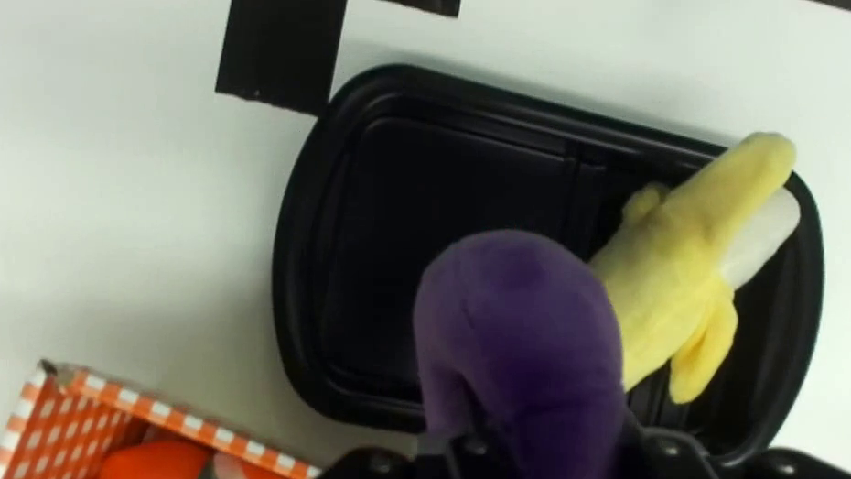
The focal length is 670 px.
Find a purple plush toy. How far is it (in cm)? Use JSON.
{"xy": [518, 342], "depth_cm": 14.9}
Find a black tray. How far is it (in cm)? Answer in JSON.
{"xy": [441, 158], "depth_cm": 31.4}
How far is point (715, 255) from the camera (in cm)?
26.7
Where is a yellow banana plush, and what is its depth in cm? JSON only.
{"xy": [656, 264], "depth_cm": 27.1}
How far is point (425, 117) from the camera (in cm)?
30.5
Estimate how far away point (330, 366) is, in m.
0.307
